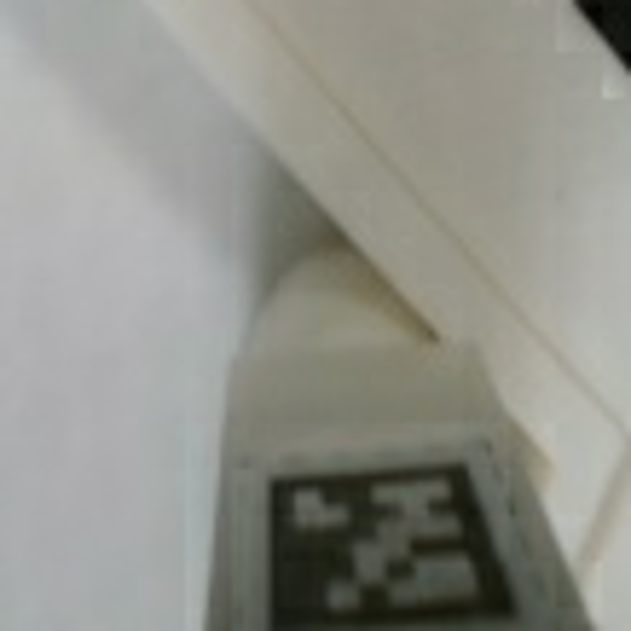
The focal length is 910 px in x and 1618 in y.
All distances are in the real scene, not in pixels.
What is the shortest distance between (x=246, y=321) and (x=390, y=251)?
0.033 metres

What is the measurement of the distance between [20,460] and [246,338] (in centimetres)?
3.6

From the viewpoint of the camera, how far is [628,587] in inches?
4.61

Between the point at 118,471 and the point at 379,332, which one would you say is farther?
the point at 118,471

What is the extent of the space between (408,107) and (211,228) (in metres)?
0.038

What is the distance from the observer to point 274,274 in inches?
5.34

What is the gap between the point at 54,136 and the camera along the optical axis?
0.133m

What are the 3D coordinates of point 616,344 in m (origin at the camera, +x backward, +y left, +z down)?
(-0.113, -0.037, 0.002)

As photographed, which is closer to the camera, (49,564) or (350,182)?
(350,182)

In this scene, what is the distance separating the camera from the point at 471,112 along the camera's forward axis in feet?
0.355

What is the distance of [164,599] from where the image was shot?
143mm

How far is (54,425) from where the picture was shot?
139 mm

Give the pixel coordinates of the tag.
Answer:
(390, 547)

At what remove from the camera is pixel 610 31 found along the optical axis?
13.5cm

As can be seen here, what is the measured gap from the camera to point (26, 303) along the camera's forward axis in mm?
136

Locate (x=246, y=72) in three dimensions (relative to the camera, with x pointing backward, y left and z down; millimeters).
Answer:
(-107, 8, -16)

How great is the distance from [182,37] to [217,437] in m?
0.044
